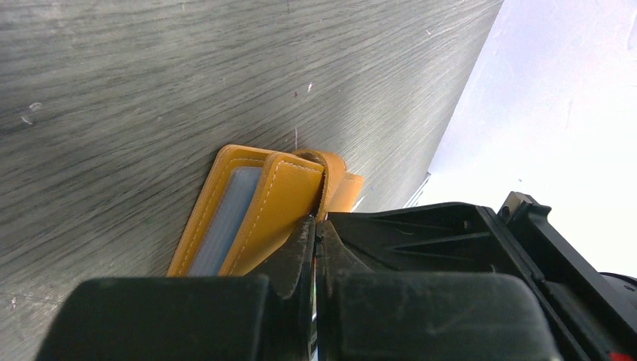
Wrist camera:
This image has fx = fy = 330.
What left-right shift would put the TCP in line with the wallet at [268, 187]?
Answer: 1.5 cm to the left.
